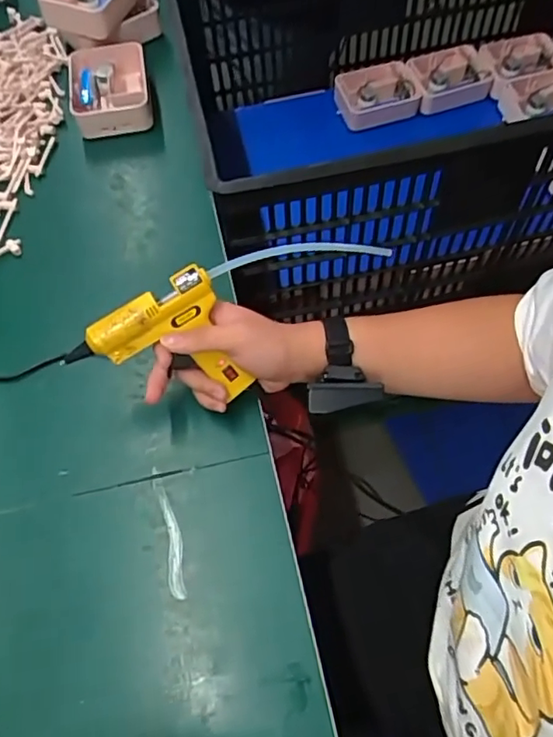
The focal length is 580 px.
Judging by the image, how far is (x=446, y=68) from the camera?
0.987 metres

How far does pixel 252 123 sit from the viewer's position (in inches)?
40.11

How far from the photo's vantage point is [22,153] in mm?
728

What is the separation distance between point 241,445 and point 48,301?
0.285m

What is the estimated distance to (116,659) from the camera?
528mm

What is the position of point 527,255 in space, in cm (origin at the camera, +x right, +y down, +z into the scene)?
(37.6, -16.9, 86.2)

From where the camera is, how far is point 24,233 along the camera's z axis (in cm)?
68.3

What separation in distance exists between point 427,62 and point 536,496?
2.925 ft

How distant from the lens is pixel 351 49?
39.37 inches

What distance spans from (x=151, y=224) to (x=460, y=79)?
2.101 ft

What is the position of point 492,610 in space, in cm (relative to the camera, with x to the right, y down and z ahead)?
(15.3, 17.2, 40.7)

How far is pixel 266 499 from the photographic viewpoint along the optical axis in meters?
0.535

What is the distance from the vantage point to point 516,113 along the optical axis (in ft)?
3.101

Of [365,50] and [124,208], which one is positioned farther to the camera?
[365,50]

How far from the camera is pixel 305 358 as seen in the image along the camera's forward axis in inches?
21.02

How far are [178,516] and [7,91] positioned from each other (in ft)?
2.094

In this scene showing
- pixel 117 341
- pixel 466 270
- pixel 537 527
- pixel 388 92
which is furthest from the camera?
pixel 388 92

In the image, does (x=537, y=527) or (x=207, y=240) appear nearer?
(x=537, y=527)

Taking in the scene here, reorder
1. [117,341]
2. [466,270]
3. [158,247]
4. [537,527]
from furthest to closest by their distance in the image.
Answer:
[466,270], [158,247], [117,341], [537,527]

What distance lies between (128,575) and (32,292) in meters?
0.330

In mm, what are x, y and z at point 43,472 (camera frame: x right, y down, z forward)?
(-222, 100, 549)

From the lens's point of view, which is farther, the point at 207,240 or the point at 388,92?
the point at 388,92

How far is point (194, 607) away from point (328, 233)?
1.475ft
